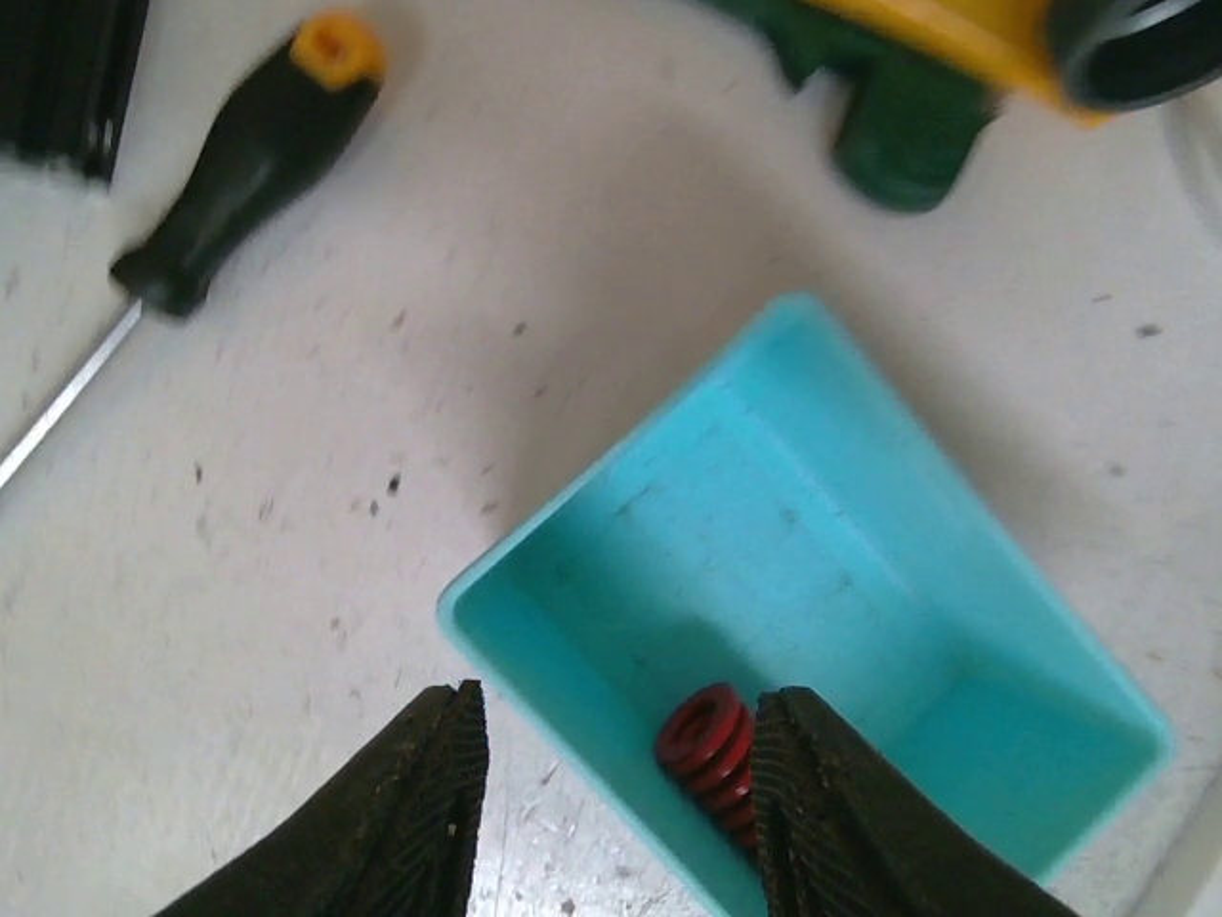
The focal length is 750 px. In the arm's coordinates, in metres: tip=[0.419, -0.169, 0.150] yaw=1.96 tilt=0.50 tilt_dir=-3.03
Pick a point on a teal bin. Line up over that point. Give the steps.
Teal bin: at (841, 554)
Spot straight below the gripper: (569, 595)
Gap right in the picture ≈ 0.085 m
Gap up in the picture ≈ 0.010 m
Picture right, in the arm's axes = (cos(yaw), sin(yaw)) = (cos(1.96), sin(1.96)) = (-0.379, 0.925)
Picture up, in the arm's axes = (-sin(yaw), cos(yaw)) = (-0.925, -0.379)
Move = gap right × picture right + gap up × picture up = 0.085 × (-0.379, 0.925) + 0.010 × (-0.925, -0.379) = (-0.041, 0.075) m
Target = tip + move = (0.419, -0.169) + (-0.041, 0.075) = (0.378, -0.094) m
Distance to move = √((-0.041)² + 0.075²) = 0.085 m
Lined up before the move (within 0.02 m)? 0.085 ≥ 0.02, so no
